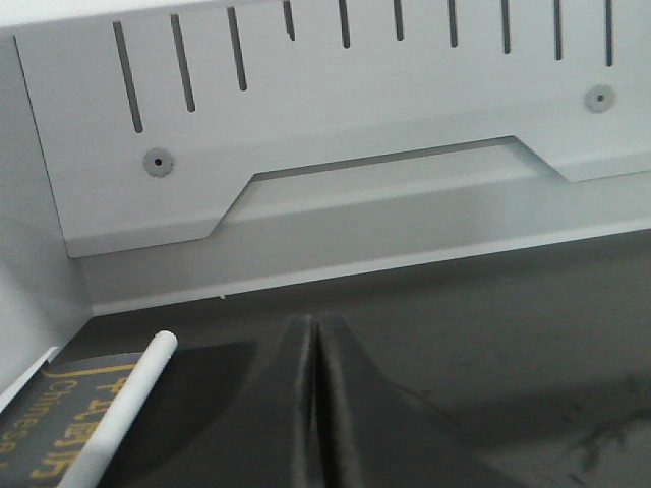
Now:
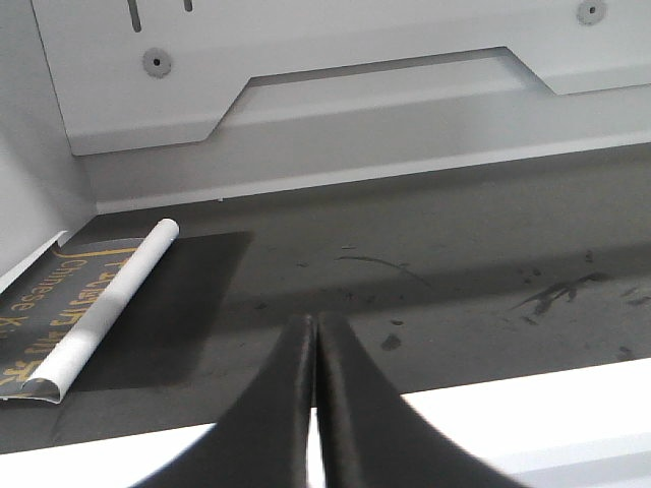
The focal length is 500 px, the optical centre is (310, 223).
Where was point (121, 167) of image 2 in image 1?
[119, 267]
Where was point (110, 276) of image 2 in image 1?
[101, 404]
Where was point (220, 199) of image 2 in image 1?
[222, 297]
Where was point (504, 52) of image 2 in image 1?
[512, 141]
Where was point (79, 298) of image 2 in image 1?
[66, 436]
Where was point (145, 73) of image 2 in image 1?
[146, 173]
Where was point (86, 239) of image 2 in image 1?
[78, 352]
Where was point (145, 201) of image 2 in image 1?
[144, 301]
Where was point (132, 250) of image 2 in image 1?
[126, 369]
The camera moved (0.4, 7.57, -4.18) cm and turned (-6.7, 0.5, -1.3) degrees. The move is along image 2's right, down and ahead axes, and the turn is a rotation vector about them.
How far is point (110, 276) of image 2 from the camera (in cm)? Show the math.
Same point in image 1: (101, 404)
Lens distortion: small
With the camera's turn undone = (101, 404) rotated by (6.7, -0.5, 1.3) degrees = (100, 336)
Shift in y = 336 - 276 = 60 px
Pixels from centre = 336 - 223 = 113 px
Depth = (focal length * move down - pixels from centre * move ahead) / shift = (500 * 7.57 - 113 * (-4.18)) / 60 = (3785 - (-472.34)) / 60 = 4257.34 / 60 = 71.0 cm
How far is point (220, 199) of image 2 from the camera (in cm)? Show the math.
Same point in image 1: (222, 297)
Lens distortion: small
With the camera's turn undone = (222, 297) rotated by (6.7, -0.5, 1.3) degrees = (217, 236)
Shift in y = 236 - 199 = 37 px
Pixels from centre = 236 - 223 = 13 px
Depth = (focal length * move down - pixels from centre * move ahead) / shift = (500 * 7.57 - 13 * (-4.18)) / 37 = (3785 - (-54.34)) / 37 = 3839.34 / 37 = 103.8 cm
